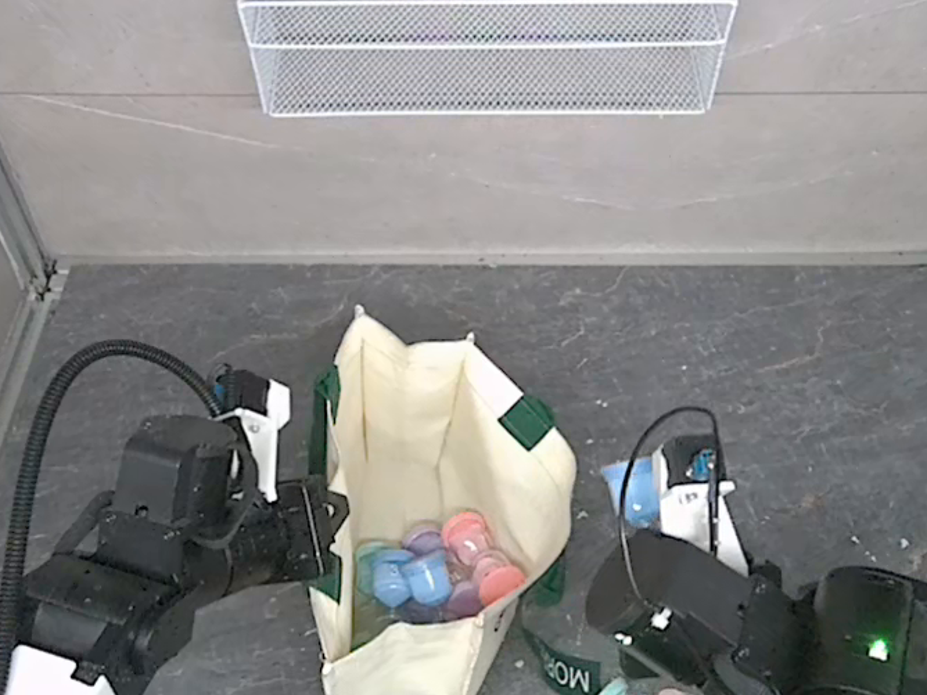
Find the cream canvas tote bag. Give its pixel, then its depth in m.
(426, 428), 0.962 m
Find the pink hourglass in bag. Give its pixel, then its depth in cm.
(469, 537), 91.5 cm
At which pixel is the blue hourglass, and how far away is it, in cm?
(430, 578), 86.4 cm
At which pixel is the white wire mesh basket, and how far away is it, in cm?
(632, 32), 90.3 cm
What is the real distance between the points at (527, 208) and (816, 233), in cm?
36.7
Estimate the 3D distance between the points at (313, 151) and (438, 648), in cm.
65.3
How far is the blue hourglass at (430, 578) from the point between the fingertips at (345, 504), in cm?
13.0
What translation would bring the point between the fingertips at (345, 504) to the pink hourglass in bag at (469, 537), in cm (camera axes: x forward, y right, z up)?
13.7, 9.5, -5.1
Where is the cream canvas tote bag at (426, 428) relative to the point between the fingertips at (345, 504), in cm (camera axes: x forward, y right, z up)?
18.4, 5.3, 4.4
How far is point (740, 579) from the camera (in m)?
0.506
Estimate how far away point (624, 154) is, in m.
1.174
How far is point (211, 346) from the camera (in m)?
1.157
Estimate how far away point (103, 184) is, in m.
1.170
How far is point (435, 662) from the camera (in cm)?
73.6
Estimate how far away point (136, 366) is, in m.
0.641
